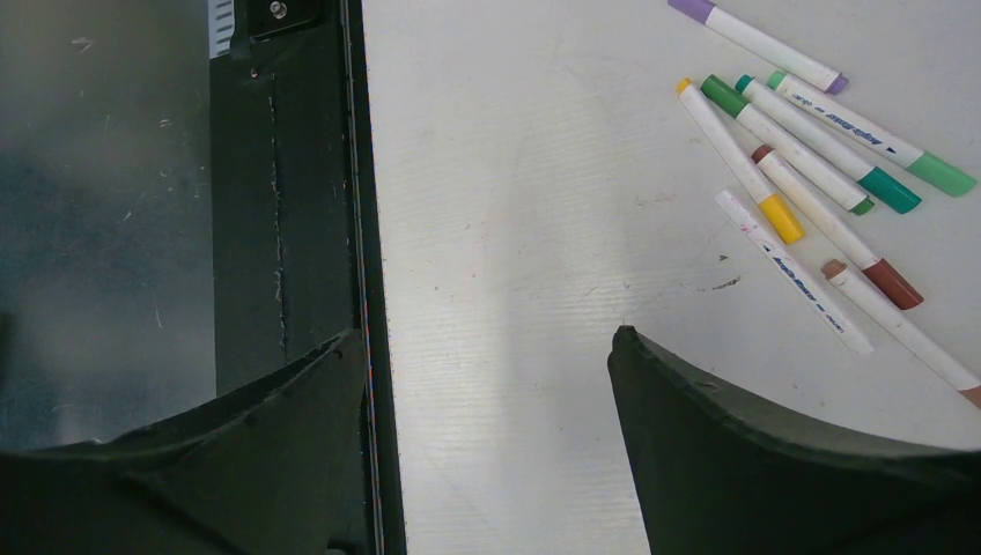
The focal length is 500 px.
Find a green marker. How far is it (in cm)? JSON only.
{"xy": [832, 182], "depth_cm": 28.8}
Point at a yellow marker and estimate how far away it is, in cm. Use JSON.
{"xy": [758, 185], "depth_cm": 30.1}
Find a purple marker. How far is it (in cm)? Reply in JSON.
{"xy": [826, 78], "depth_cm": 29.4}
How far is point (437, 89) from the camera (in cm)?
37.5
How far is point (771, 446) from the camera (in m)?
0.07
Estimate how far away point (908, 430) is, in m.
0.28
